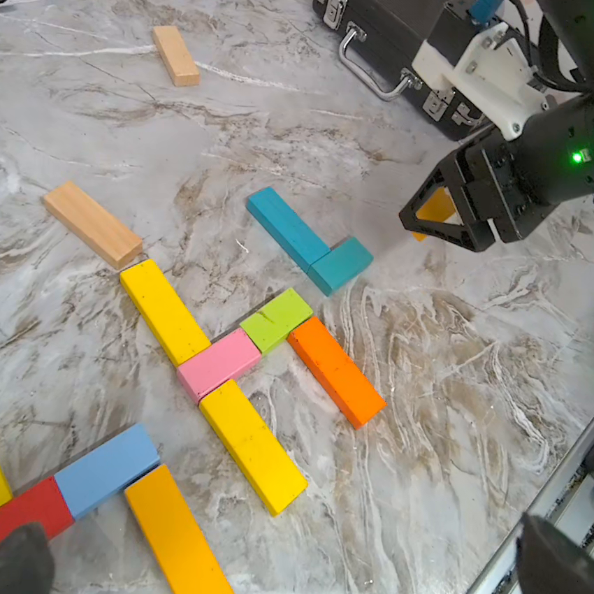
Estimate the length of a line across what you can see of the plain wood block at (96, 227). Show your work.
Real size ≈ 9.2 cm
Edges: (53, 191), (134, 259)
Apparent size = √((134 - 53)² + (259 - 191)²) = 106 px
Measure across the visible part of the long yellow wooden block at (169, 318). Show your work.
Real size ≈ 8.7 cm
Edges: (134, 265), (193, 355)
Apparent size = √((193 - 134)² + (355 - 265)²) = 108 px
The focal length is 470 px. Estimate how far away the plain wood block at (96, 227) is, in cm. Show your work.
Depth = focal length · real size / apparent size = 470 · 9.2 / 106 = 40.8 cm
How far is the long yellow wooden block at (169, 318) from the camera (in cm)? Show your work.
Depth = focal length · real size / apparent size = 470 · 8.7 / 108 = 37.9 cm
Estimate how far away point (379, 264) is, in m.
0.464
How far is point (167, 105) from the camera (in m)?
0.516
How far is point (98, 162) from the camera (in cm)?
45.2
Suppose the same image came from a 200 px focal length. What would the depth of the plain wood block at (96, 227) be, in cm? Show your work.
Depth = focal length · real size / apparent size = 200 · 9.2 / 106 = 17.4 cm
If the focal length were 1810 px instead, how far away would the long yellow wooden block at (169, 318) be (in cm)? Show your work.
Depth = focal length · real size / apparent size = 1810 · 8.7 / 108 = 145.8 cm
